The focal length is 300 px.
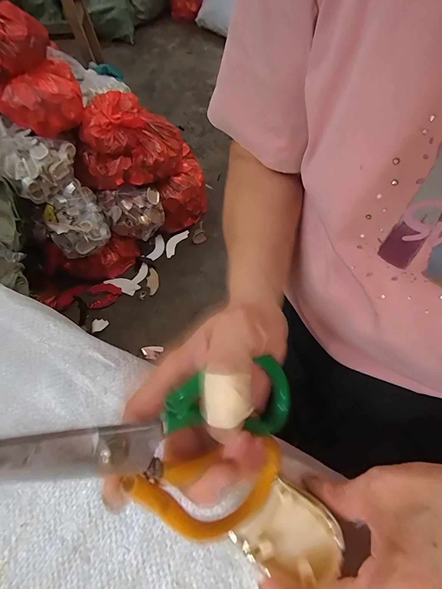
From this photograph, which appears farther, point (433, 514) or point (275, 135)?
point (275, 135)

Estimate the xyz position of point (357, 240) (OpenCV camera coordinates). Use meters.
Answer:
(0.096, -0.038, 0.212)

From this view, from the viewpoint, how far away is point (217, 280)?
1102 mm

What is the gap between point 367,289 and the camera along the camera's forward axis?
0.22m

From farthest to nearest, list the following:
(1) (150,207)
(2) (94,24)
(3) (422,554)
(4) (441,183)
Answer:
(2) (94,24) → (1) (150,207) → (4) (441,183) → (3) (422,554)

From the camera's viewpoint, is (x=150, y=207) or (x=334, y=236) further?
(x=150, y=207)

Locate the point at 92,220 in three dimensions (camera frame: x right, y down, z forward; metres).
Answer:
(-0.392, -0.225, 0.923)

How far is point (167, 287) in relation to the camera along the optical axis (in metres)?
1.06

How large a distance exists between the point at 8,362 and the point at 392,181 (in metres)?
0.29

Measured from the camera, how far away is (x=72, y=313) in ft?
3.24

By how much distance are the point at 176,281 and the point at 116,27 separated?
189.8cm

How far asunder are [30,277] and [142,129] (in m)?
0.59

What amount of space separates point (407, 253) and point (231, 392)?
5.64 inches

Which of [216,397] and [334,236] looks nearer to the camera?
[216,397]

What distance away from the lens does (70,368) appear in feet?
0.76

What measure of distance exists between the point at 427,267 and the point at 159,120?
3.628ft

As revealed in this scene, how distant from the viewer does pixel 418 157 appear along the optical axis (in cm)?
16.2

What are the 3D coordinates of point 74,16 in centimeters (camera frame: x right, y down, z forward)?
(-69.1, -131.5, 142.7)

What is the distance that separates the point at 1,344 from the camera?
0.775 ft

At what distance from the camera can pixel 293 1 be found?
17.7 cm

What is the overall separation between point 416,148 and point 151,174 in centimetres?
92.8

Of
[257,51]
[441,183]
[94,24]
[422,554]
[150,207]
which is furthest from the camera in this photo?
[94,24]

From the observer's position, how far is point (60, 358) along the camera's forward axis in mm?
234
